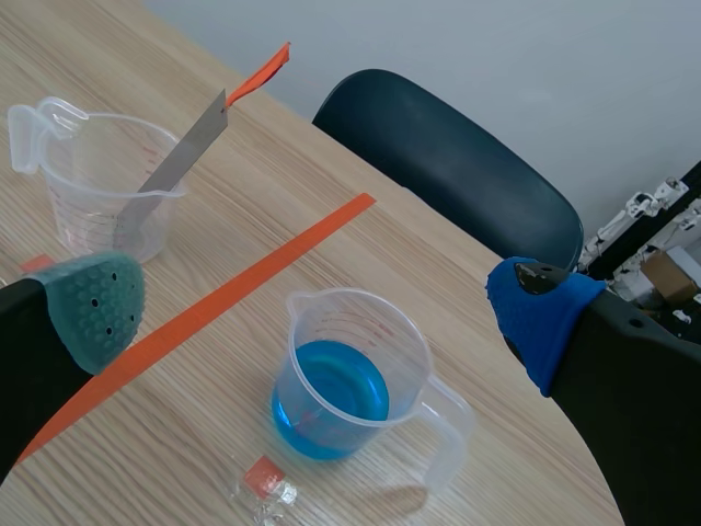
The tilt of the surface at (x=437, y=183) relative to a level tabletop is 66 degrees.
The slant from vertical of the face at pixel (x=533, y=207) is 42 degrees.
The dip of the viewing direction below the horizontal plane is 42 degrees.
